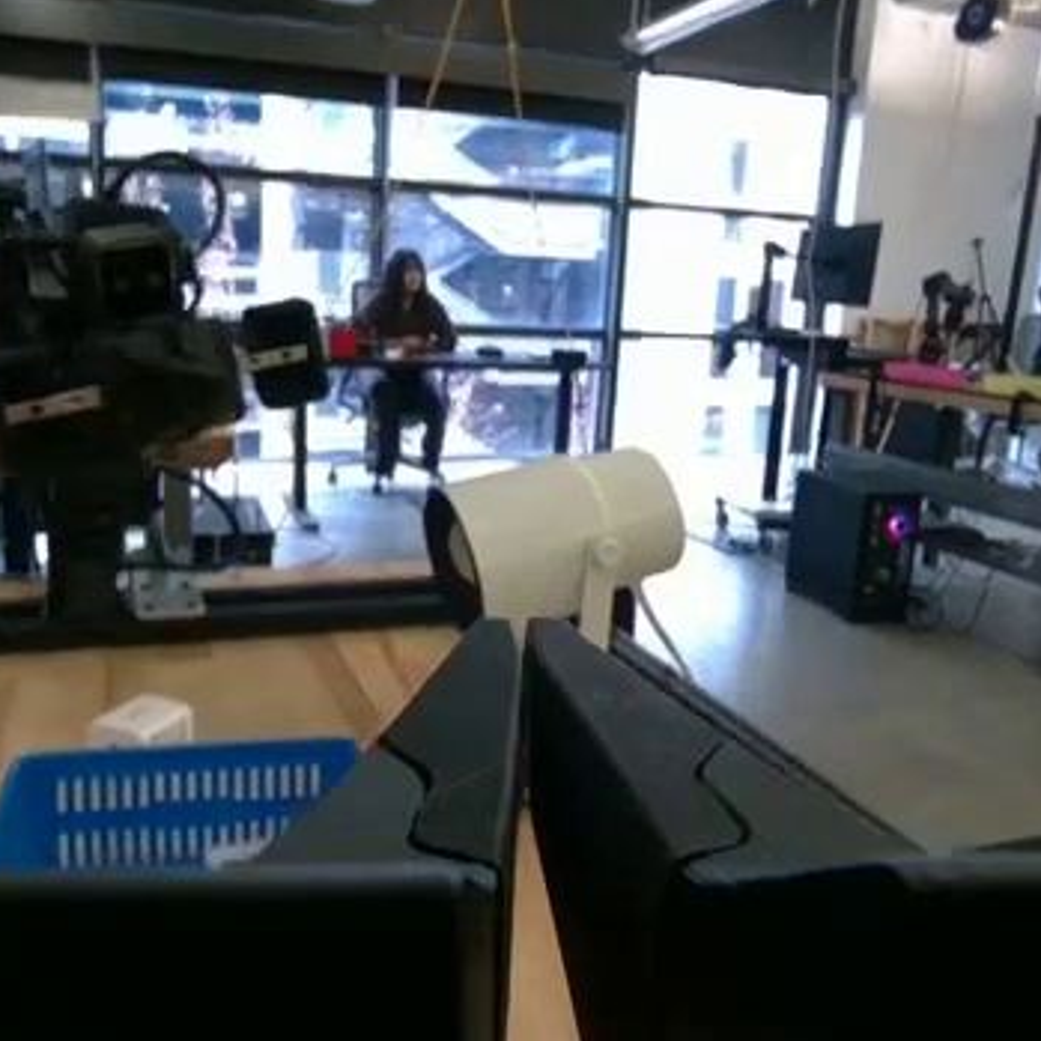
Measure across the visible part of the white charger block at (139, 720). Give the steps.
True span ≈ 5.2 cm
Edges: (92, 723), (191, 718)
Span in the image = √((191 − 92)² + (723 − 718)²) = 99 px
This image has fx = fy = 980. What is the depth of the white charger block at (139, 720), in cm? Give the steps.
Depth = focal length × true span / span in the image = 980 × 5.2 / 99 = 51.5 cm
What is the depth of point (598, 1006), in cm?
8.0
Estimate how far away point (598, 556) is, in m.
0.61
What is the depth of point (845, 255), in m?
3.55
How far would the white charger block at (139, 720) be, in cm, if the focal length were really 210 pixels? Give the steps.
Depth = focal length × true span / span in the image = 210 × 5.2 / 99 = 11.0 cm
